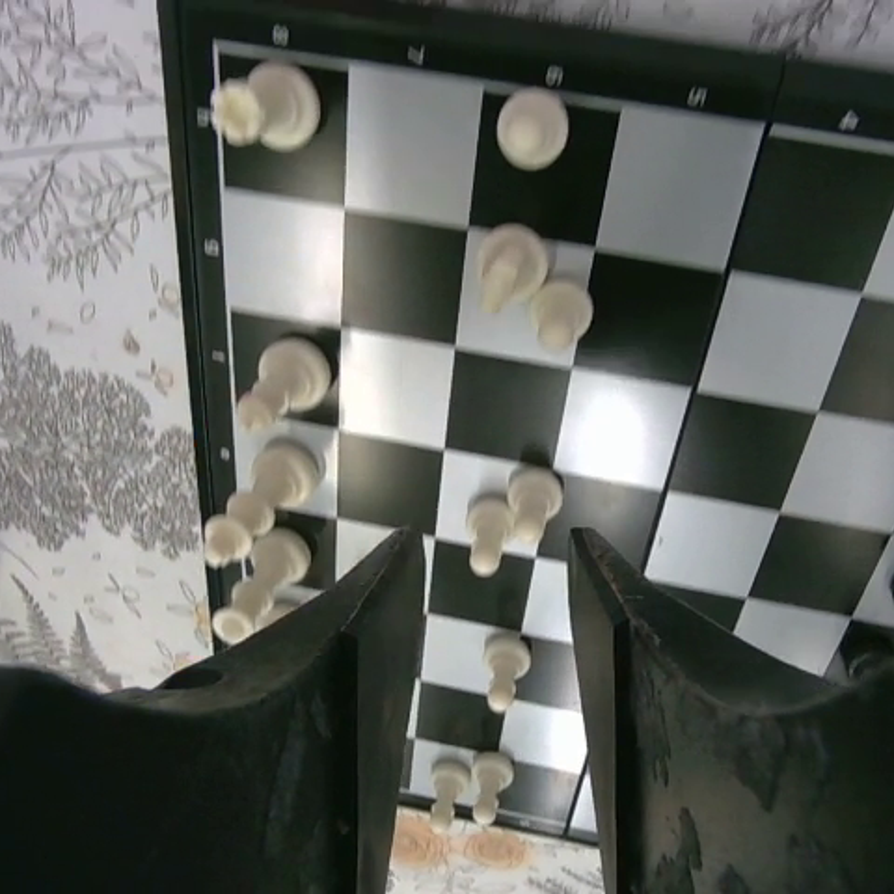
The gripper is, relative to the board at (799,246) in this image, on the left.
Moving the cream-white pawn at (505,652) over to the board at (799,246) requires a horizontal shift in the frame to the right.
Vertical direction of the cream-white pawn from the board at (799,246) in the frame: down
